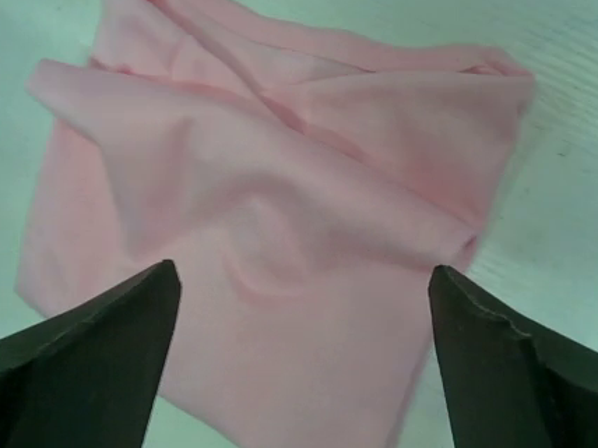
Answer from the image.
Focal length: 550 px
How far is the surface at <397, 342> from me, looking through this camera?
27.6 centimetres
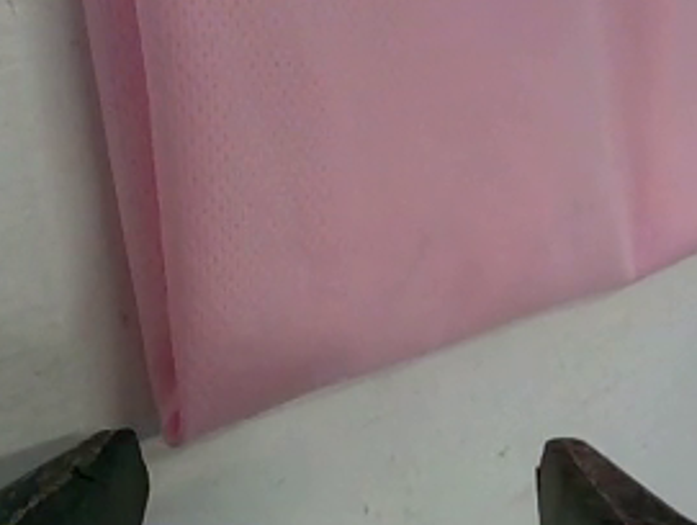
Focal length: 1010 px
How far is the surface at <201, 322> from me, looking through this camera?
15.1 centimetres
